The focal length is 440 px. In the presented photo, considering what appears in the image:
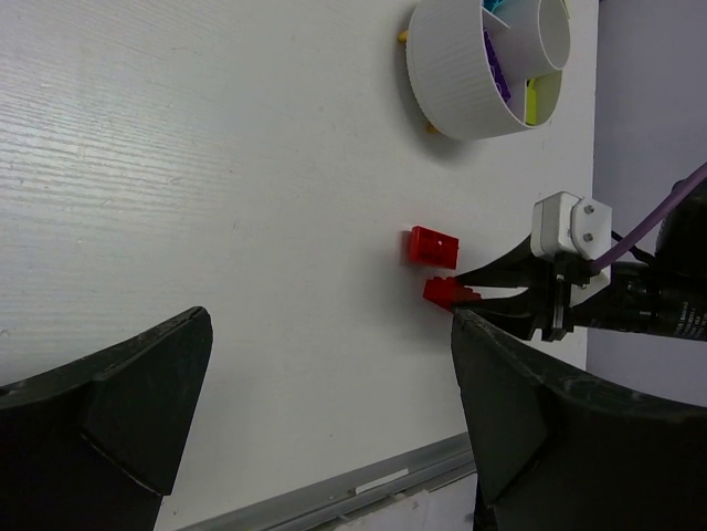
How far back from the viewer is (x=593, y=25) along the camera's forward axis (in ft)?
2.360

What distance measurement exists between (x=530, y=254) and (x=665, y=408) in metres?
0.309

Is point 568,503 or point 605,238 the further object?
point 605,238

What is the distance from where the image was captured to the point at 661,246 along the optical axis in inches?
12.35

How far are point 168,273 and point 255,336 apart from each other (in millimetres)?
77

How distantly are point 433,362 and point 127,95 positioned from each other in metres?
0.356

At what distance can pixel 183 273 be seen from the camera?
10.99 inches

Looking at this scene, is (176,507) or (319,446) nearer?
(176,507)

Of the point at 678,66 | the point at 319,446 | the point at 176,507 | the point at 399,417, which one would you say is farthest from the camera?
the point at 678,66

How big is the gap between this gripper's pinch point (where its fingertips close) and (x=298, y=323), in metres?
0.193

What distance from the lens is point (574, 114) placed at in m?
0.673

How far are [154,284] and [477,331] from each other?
0.701 feet

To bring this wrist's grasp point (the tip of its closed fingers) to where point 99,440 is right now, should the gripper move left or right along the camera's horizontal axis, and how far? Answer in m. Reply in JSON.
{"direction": "left", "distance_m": 0.042}

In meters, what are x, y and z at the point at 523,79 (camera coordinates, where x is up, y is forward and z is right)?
(0.167, 0.377, 0.156)

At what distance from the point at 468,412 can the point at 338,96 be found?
0.985 feet

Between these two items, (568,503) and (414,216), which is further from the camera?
(414,216)

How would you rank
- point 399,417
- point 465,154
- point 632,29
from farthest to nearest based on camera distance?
point 632,29
point 465,154
point 399,417

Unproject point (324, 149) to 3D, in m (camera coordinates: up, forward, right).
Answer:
(0.097, 0.351, -0.017)

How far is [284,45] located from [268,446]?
0.985ft

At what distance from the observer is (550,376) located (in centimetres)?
8.6

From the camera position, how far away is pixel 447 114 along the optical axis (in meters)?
0.388

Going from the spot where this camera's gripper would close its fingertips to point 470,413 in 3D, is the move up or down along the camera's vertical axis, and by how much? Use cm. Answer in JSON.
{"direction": "down", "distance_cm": 2.5}

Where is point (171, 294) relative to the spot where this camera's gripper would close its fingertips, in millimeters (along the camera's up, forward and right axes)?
(1, 125, -105)

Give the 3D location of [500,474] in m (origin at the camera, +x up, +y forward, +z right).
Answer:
(-0.048, 0.101, 0.037)

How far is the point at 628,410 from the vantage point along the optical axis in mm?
61

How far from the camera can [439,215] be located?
450 mm

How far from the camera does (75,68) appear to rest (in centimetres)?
23.7
